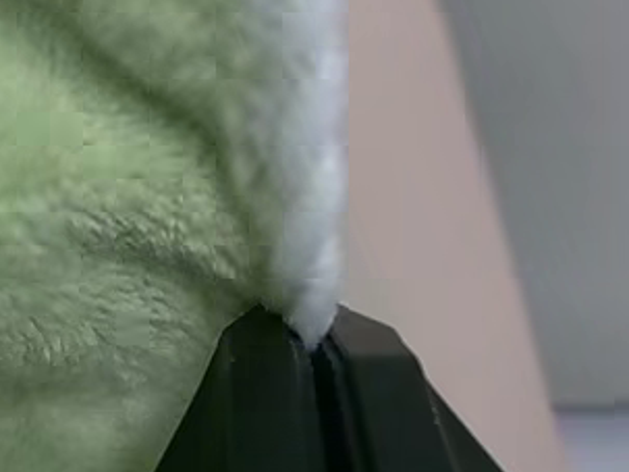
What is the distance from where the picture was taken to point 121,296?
8.4 centimetres

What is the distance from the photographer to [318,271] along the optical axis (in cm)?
8.0

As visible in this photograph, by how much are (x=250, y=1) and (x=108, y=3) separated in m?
0.015

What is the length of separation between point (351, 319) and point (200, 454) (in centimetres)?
2.1

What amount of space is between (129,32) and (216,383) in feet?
0.115

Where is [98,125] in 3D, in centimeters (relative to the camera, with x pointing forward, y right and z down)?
(8.2, -2.2, -1.1)

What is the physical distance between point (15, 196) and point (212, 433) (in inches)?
1.25

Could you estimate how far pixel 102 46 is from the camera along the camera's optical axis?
0.080m

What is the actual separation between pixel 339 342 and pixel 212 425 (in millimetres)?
16

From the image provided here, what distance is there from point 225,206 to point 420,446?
28 mm

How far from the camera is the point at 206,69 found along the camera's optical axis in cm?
7.8

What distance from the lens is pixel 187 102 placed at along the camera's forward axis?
7.9 centimetres

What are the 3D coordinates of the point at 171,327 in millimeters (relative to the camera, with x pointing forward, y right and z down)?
(84, -15, 9)

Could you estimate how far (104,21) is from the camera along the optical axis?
8.0cm

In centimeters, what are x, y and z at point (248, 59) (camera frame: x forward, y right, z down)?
(7.6, -0.6, -1.6)

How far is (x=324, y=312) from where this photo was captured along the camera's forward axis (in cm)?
8.1

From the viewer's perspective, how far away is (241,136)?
7.8cm

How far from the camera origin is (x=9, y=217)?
80mm
